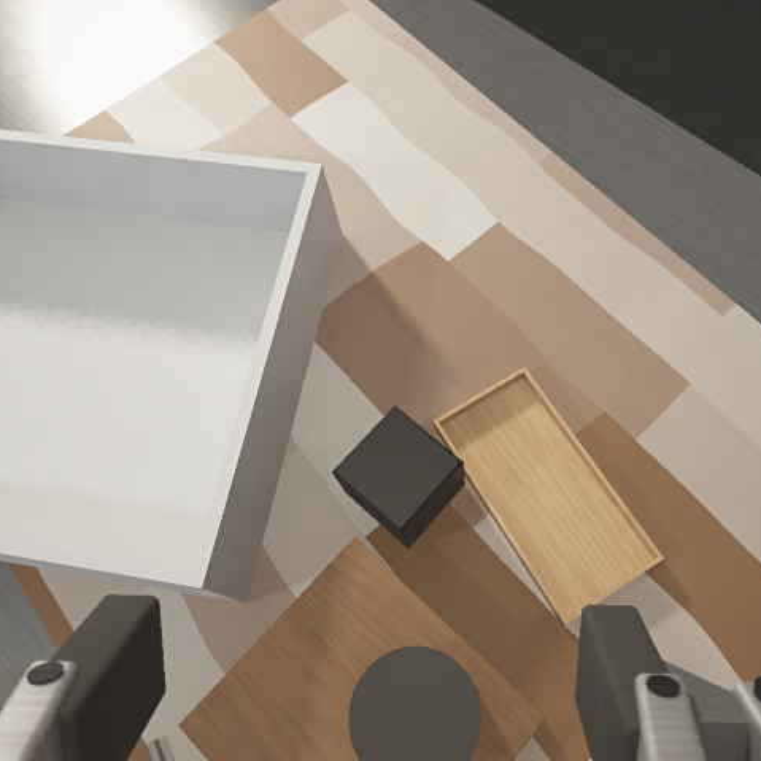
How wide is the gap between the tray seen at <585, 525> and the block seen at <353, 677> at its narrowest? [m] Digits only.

0.034

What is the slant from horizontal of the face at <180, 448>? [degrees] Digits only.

0

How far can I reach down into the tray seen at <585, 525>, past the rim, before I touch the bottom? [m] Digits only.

0.008

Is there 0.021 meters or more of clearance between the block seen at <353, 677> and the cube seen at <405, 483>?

no

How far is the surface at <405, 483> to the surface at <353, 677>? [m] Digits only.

0.080

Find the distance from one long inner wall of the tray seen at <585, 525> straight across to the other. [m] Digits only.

0.049

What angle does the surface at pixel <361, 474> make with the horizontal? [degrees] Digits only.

0

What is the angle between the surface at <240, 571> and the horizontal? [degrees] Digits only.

90

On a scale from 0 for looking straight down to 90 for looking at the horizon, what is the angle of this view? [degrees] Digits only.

24

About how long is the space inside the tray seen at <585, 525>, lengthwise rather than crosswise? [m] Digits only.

0.105

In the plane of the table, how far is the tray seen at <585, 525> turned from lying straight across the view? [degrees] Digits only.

60

